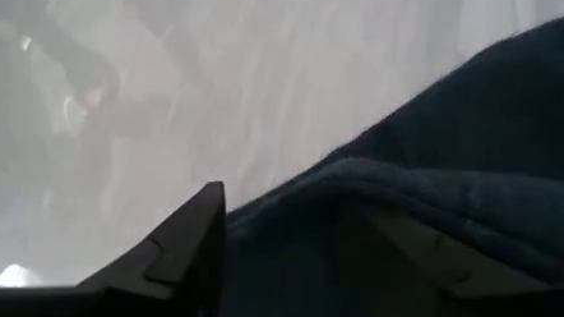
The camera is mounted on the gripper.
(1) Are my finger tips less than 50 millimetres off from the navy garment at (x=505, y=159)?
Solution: No.
